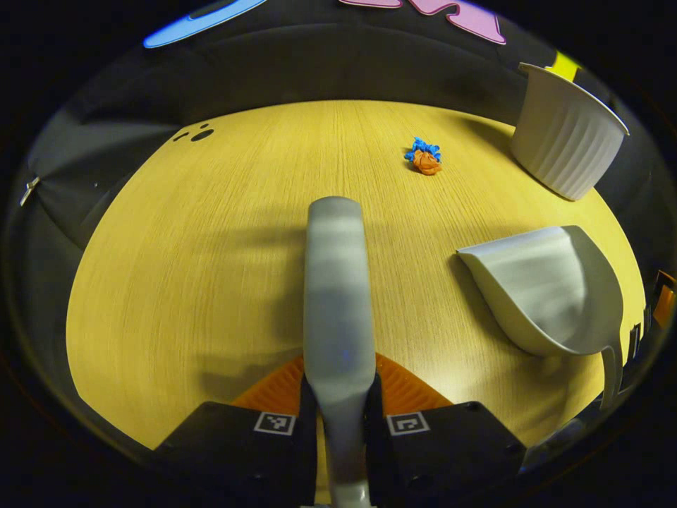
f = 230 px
Which is closer to where the photo was taken from, the broom seen at (x=337, y=296) or the spot at (x=336, y=222)?
The broom seen at (x=337, y=296)
Okay, the spot at (x=298, y=101) versus the spot at (x=238, y=152): which one's closer to the camera?
The spot at (x=238, y=152)
Which is nearer in depth, the spot at (x=508, y=371) or the spot at (x=352, y=132)?
The spot at (x=508, y=371)
Checking: how far is the spot at (x=194, y=146) from my camera right now?
331 mm
I'd like the distance from the camera to the spot at (x=160, y=332).
148 mm
How far are the broom seen at (x=337, y=296) and the spot at (x=298, y=101) from each other?
534 mm
